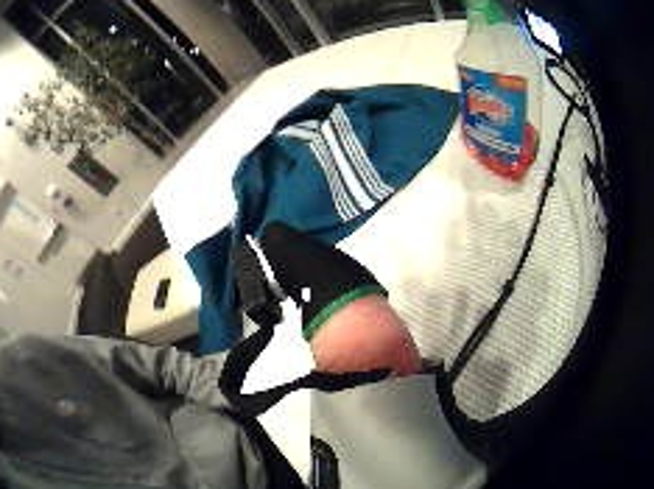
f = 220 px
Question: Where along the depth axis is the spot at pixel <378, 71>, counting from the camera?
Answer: 16.8 inches.

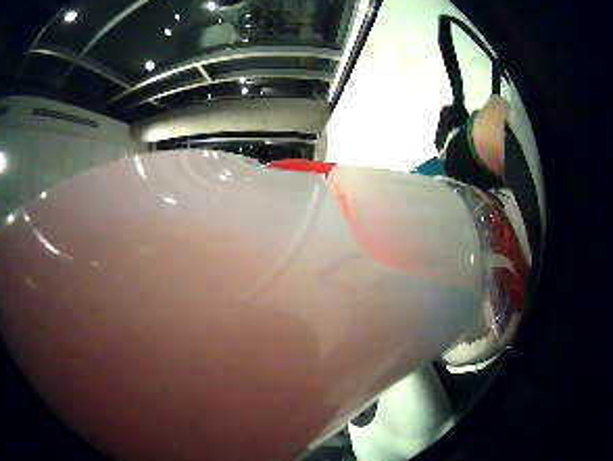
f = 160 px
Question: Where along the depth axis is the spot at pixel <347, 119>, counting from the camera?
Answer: 23.2 inches.

